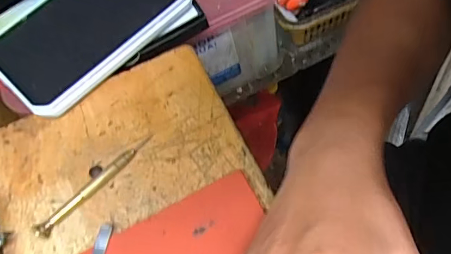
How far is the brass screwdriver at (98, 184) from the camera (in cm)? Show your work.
Edges: (37, 236), (149, 136)
Real size parallel to the image plane ≈ 11.8 cm
Size in the image = √((149 − 37)² + (236 − 136)²) = 150 px
Focal length ≈ 420 px
Depth = focal length × real size ÷ size in the image = 420 × 11.8 ÷ 150 = 33.0 cm
